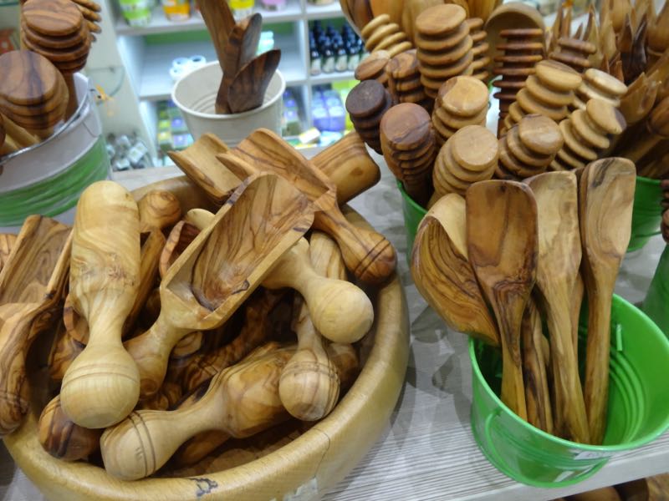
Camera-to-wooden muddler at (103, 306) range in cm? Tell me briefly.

It's roughly 58.2 centimetres from the lens.

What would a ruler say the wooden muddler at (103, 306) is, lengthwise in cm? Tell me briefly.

Around 17.0 centimetres, longest side.

